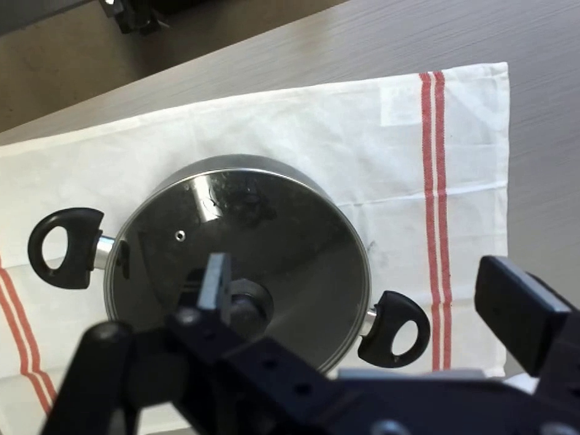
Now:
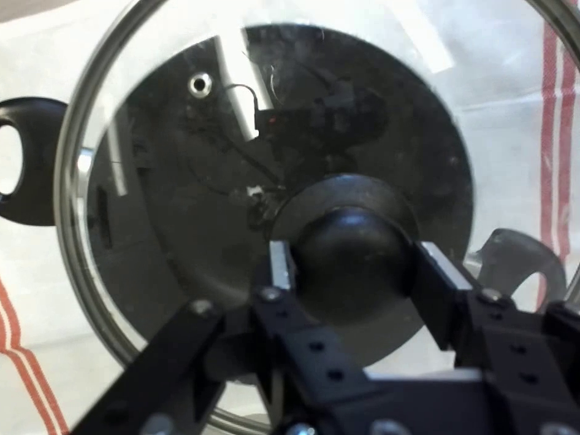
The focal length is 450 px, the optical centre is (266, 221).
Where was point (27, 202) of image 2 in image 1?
[69, 275]
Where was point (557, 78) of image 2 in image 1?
[434, 184]
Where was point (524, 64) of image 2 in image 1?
[411, 174]
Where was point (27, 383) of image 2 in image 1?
[41, 398]
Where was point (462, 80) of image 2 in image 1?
[369, 183]
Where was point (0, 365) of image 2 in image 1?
[21, 384]
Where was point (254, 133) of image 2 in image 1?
hidden
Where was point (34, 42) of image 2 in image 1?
[66, 151]
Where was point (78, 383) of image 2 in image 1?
hidden
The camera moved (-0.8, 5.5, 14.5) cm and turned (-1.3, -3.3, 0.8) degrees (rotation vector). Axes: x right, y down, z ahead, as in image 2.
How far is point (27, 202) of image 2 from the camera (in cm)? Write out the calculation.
Match in image 1: (69, 275)
Lens distortion: small
Without the rotation = (69, 275) rotated by (1.3, 3.3, -0.8) degrees = (100, 266)
Parallax in x = 100 - 27 = 73 px
Pixels from centre = 100 - 266 = -166 px
Depth = (focal length × move right - pixels from centre × move ahead) / parallax = (450 × (-0.8) - (-166) × 14.5) / 73 = (-360 - (-2407)) / 73 = 2047 / 73 = 28.0 cm
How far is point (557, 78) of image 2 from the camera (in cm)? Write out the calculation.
Match in image 1: (434, 184)
Lens distortion: small
Without the rotation = (434, 184) rotated by (1.3, 3.3, -0.8) degrees = (464, 170)
Parallax in x = 464 - 557 = -93 px
Pixels from centre = 464 - 266 = 198 px
Depth = (focal length × move right - pixels from centre × move ahead) / parallax = (450 × (-0.8) - 198 × 14.5) / (-93) = (-360 - 2871) / (-93) = -3231 / (-93) = 34.7 cm
